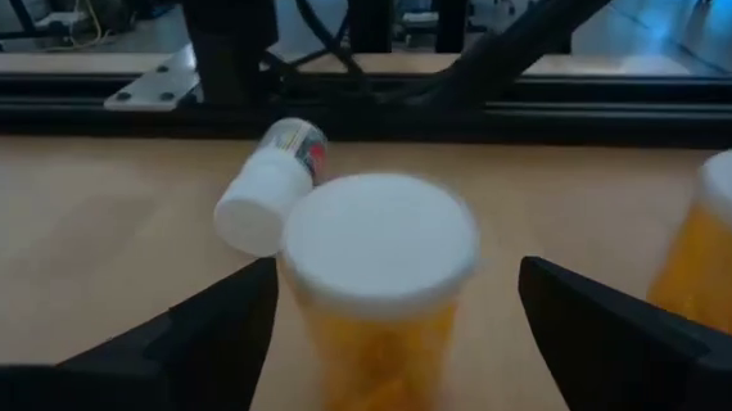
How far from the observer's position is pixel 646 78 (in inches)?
11.04

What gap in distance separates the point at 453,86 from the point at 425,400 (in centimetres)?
18.8

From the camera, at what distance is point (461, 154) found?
9.27 inches

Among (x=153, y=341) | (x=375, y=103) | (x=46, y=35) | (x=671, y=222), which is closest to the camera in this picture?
(x=153, y=341)

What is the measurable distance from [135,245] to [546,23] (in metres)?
0.236

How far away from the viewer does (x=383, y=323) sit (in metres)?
0.083

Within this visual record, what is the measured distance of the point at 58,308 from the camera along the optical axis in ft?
0.512

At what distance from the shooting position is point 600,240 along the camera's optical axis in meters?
0.176

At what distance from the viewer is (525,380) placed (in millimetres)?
127

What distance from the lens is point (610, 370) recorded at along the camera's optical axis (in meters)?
0.074

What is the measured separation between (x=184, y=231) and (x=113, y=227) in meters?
0.035

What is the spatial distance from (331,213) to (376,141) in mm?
168

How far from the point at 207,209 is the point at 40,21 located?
4.344 meters

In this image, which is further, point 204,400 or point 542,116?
point 542,116

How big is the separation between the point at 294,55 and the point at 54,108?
0.579 feet

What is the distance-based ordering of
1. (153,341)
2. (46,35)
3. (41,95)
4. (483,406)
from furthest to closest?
1. (46,35)
2. (41,95)
3. (483,406)
4. (153,341)

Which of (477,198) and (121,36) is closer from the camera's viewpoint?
(477,198)

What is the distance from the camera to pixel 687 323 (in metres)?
0.070

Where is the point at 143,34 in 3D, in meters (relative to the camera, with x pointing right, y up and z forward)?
(-1.942, 1.494, 3.575)

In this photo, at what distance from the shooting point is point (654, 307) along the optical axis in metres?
0.075

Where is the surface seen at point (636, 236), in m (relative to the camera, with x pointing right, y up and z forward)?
(0.115, -0.013, 0.177)

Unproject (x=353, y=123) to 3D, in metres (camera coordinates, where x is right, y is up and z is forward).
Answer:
(-0.008, 0.051, 0.259)

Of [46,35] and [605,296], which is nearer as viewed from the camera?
[605,296]
